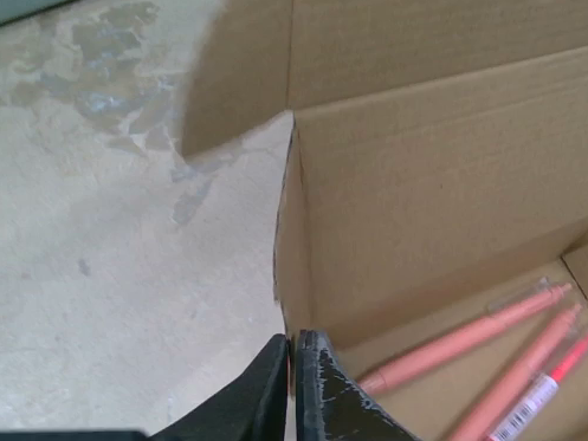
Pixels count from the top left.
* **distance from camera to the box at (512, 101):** 17.7 centimetres
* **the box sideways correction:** right by 7.3 centimetres
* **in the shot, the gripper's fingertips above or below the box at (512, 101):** below
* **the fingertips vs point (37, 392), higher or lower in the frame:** higher
